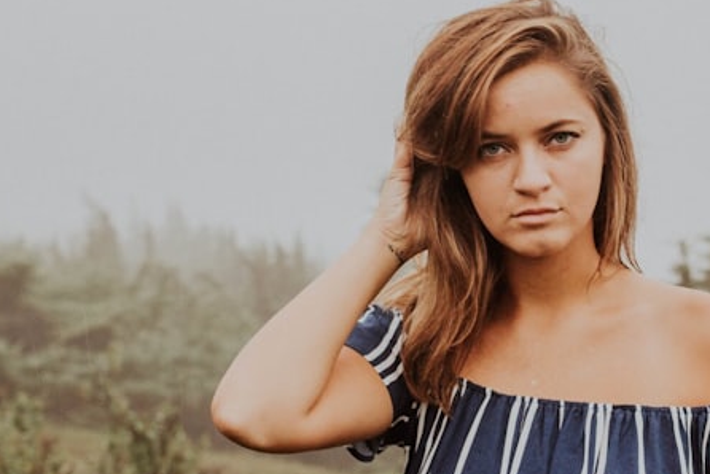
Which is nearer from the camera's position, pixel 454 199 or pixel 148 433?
pixel 454 199

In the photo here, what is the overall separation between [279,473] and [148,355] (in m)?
3.48

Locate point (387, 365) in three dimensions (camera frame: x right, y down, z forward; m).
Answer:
(0.05, 0.18, 1.67)

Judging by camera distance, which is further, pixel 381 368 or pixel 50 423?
pixel 50 423

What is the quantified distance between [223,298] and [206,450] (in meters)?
6.49

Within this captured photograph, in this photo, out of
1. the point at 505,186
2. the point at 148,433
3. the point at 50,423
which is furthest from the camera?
the point at 50,423

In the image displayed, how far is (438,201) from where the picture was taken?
1668mm

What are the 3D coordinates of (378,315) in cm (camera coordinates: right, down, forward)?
(3, 11, 173)

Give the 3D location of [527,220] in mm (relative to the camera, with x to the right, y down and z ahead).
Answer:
(227, -22, 1547)

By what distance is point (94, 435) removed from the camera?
1535 cm

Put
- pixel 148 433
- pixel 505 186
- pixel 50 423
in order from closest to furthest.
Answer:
pixel 505 186, pixel 148 433, pixel 50 423

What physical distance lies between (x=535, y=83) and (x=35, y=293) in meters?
17.0

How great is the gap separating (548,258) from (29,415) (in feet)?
33.5

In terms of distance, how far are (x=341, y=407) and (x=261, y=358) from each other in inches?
5.0

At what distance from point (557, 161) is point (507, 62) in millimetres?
145

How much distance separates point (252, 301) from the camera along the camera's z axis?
2083cm

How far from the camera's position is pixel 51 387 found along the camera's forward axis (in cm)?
1647

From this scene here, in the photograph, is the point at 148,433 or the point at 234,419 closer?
the point at 234,419

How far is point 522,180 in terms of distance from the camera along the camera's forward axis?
60.2 inches

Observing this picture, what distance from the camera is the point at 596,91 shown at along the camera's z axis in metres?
1.61

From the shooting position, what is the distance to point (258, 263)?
23854 millimetres

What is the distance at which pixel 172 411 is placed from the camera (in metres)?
11.3

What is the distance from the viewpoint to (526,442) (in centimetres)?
153
